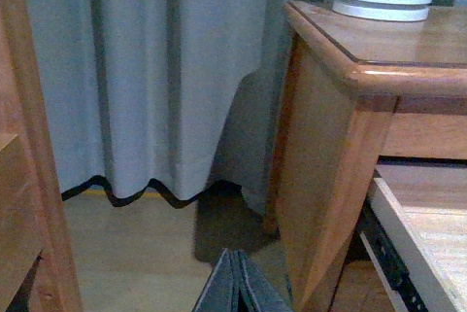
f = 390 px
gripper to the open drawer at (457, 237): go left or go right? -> Hmm, right.
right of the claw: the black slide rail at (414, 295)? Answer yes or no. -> Yes
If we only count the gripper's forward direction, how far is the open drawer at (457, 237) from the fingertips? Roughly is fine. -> 200mm or so.
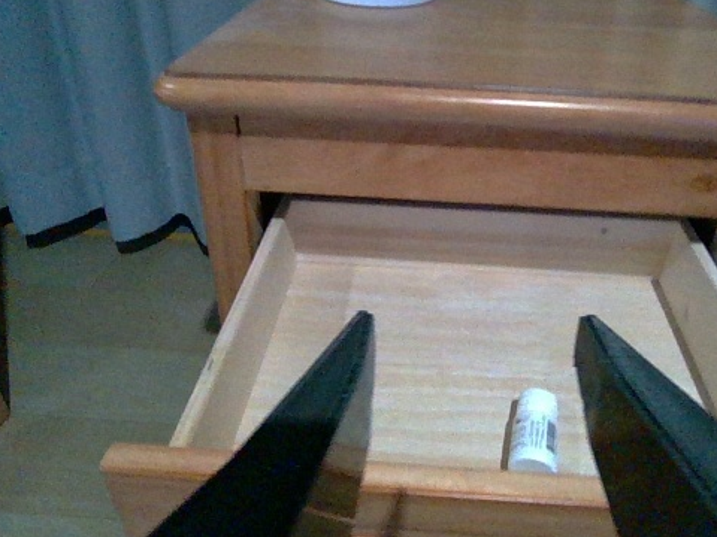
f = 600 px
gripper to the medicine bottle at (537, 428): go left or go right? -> Hmm, right.
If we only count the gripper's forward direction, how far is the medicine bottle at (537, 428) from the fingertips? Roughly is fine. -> 141mm or so.
